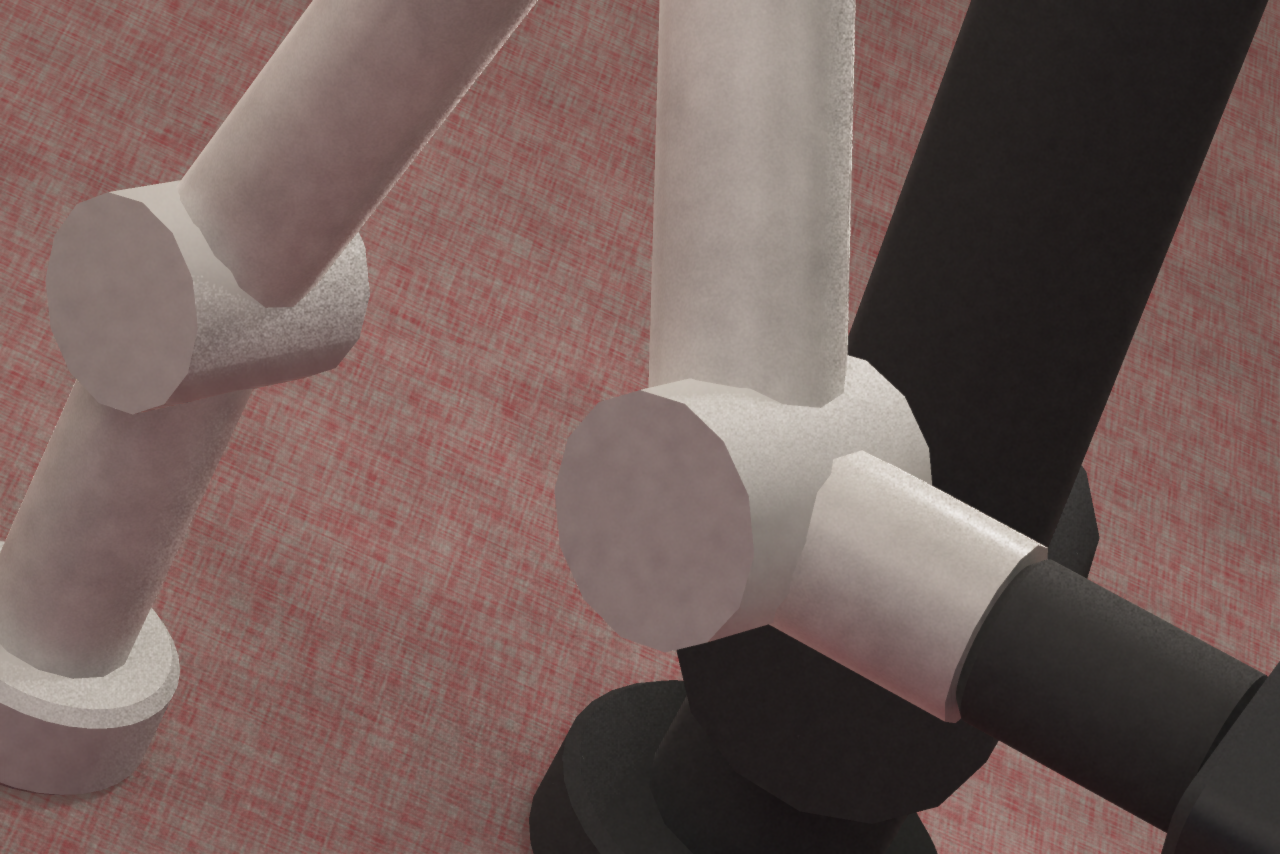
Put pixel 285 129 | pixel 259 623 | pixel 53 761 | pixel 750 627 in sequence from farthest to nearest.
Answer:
pixel 259 623
pixel 53 761
pixel 285 129
pixel 750 627

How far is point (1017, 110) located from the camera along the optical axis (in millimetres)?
1321

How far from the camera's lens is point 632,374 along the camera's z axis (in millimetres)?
1731

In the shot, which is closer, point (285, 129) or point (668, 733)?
point (285, 129)

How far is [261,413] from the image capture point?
1614 millimetres

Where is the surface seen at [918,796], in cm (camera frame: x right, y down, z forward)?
(8.2, 10.9, 140.3)

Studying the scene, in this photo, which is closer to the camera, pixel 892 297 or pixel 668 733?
pixel 892 297

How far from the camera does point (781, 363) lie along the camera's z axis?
44.24 inches

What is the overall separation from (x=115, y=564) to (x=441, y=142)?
0.457 m

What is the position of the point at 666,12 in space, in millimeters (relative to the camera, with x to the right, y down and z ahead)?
(6, -100, 1151)

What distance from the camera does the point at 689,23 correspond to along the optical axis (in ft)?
3.745

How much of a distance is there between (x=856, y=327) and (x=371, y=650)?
22.9 centimetres

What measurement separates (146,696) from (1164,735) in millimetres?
420

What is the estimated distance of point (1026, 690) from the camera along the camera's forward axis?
43.19 inches

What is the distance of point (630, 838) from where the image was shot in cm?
145.4

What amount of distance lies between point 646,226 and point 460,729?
349 millimetres

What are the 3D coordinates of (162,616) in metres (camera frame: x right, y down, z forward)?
(-0.150, 0.060, 1.504)

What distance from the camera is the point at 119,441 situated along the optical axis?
1.356 m

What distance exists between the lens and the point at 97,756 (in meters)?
1.405

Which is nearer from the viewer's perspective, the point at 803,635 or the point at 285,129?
the point at 803,635

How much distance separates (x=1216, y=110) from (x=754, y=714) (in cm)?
22.8

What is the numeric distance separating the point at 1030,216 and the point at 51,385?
1.289 ft

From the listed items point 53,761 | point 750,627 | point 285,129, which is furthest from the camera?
point 53,761
